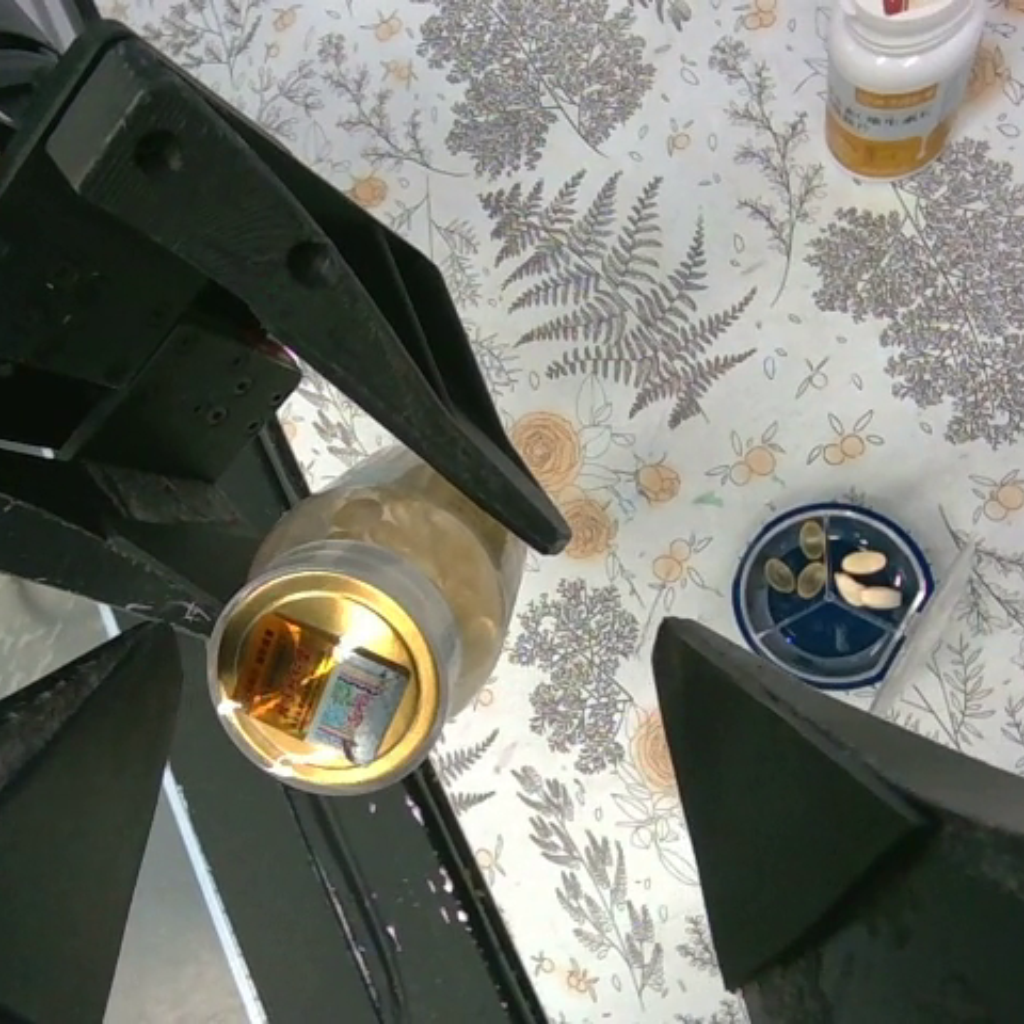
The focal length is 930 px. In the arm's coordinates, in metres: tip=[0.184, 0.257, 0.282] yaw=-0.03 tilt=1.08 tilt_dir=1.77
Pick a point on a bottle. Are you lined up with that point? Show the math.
Bottle: pixel (899, 54)
Where the gripper would land if lowered vertically: (415, 635)
Gap right in the picture ≈ 0.099 m
Gap up in the picture ≈ 0.200 m
Picture right, in the arm's axes = (cos(yaw), sin(yaw)) = (cos(-0.03), sin(-0.03)) = (1.000, -0.030)
Picture up, in the arm's axes = (-sin(yaw), cos(yaw)) = (0.030, 1.000)
Move = gap right × picture right + gap up × picture up = 0.099 × (1.000, -0.030) + 0.200 × (0.030, 1.000) = (0.105, 0.197) m
Goal = tip + move = (0.184, 0.257) + (0.105, 0.197) = (0.289, 0.454) m
Distance to move = √(0.105² + 0.197²) = 0.223 m
Lined up (within 0.02 m)? 0.223 ≥ 0.02, so no
